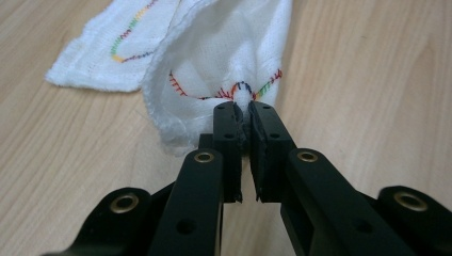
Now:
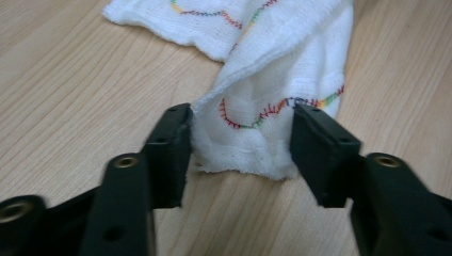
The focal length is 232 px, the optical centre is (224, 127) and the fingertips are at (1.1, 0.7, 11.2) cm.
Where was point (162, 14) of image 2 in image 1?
[104, 68]
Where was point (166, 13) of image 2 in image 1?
[108, 66]
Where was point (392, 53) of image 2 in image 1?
[351, 72]
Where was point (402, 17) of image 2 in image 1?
[357, 27]
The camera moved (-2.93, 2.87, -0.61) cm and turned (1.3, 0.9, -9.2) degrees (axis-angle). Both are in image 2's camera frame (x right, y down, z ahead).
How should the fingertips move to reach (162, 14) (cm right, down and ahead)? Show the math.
Same point in image 1: (104, 68)
Lens distortion: small
Corrected for the turn = (104, 68) rotated by (-1.3, -0.9, 9.2) degrees = (111, 54)
Shift in x = 111 - 162 = -51 px
Pixels from centre = 111 - 224 = -113 px
Depth = (focal length * move right - pixels from centre * move ahead) / shift = (232 * (-2.93) - (-113) * (-0.61)) / (-51) = (-679.76 - 68.93) / (-51) = -748.69 / (-51) = 14.7 cm
Right of the camera ~ -4.0 cm
Down from the camera ~ -7.3 cm
Offset = (right, down, depth) - fingertips = (-4.0, -7.3, 14.7) - (1.1, 0.7, 11.2) = (-5.1, -8.0, 3.5) cm
Is that point where the fingertips would close? no
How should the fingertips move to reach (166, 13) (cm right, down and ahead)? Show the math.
Same point in image 1: (108, 66)
Lens distortion: small
Corrected for the turn = (108, 66) rotated by (-1.3, -0.9, 9.2) degrees = (115, 53)
Shift in x = 115 - 166 = -51 px
Pixels from centre = 115 - 224 = -109 px
Depth = (focal length * move right - pixels from centre * move ahead) / shift = (232 * (-2.93) - (-109) * (-0.61)) / (-51) = (-679.76 - 66.49) / (-51) = -746.25 / (-51) = 14.6 cm
Right of the camera = (x - centre x) * depth / focal length = (166 - 224) * 14.6 / 232 = -3.6 cm
Down from the camera = (y - centre y) * depth / focal length = (13 - 127) * 14.6 / 232 = -7.2 cm
Offset = (right, down, depth) - fingertips = (-3.6, -7.2, 14.6) - (1.1, 0.7, 11.2) = (-4.7, -7.9, 3.4) cm
Is that point where the fingertips would close? no
